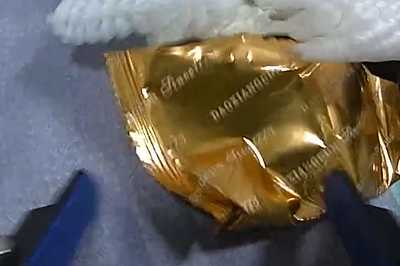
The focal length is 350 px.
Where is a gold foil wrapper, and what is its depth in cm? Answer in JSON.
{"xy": [263, 127], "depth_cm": 11.2}
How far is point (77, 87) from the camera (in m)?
0.143
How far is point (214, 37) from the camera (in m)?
0.119
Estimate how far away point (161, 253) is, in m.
0.109
